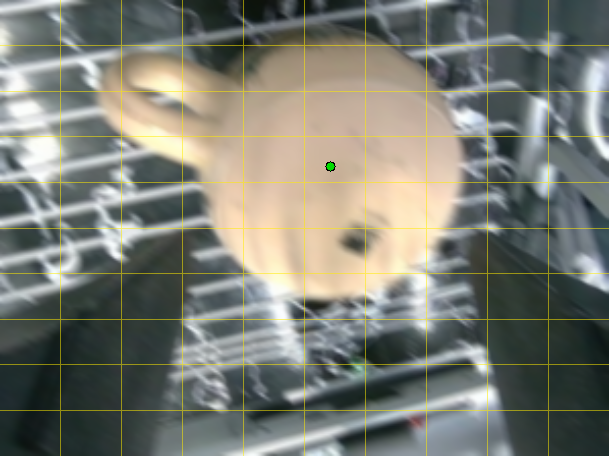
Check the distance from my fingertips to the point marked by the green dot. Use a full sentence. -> From the fingertips, the distance to the point marked by the green dot comes to 1.0 in.
